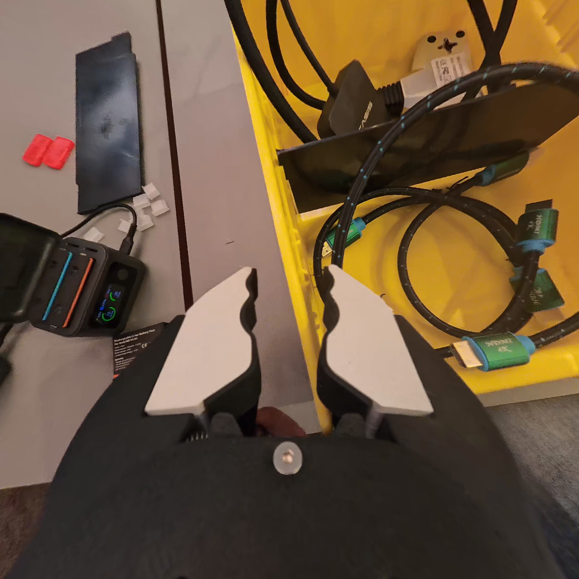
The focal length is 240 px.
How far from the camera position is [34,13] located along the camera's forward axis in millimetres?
319

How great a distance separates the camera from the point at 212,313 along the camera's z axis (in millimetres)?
93

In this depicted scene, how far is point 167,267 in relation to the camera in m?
0.235

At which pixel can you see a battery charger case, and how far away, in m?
(72, 282), 0.185 m

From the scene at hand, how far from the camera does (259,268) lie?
8.40 inches

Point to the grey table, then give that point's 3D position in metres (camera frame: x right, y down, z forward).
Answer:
(213, 156), at (-0.075, -0.131, 0.240)

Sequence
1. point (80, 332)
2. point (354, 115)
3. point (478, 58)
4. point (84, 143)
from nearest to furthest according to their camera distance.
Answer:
point (354, 115) < point (80, 332) < point (478, 58) < point (84, 143)

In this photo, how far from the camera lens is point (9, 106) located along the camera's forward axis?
29.8 cm

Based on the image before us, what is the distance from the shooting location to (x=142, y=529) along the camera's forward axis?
0.040 metres

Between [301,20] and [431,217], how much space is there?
0.605ft

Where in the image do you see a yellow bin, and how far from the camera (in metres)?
[283, 219], 0.116 metres

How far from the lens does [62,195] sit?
0.266m

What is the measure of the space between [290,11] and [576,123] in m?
0.193

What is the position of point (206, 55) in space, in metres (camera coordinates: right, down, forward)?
(-0.090, -0.254, 0.264)

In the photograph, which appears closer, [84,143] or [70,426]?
[70,426]

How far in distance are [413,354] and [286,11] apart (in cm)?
20.3

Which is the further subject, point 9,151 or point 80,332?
point 9,151

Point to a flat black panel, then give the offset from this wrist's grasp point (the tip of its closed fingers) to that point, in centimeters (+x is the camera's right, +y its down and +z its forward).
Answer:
(106, 125), offset (-20.4, -17.2, 12.8)

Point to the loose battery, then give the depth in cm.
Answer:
(137, 341), 21.6 cm

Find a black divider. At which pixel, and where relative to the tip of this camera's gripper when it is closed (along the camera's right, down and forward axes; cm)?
(438, 147), offset (9.5, -8.0, 1.2)

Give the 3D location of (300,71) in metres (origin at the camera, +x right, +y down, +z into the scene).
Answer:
(0.010, -0.198, 0.221)

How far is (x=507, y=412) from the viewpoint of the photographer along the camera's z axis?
0.660ft

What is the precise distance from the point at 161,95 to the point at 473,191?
33.2 centimetres
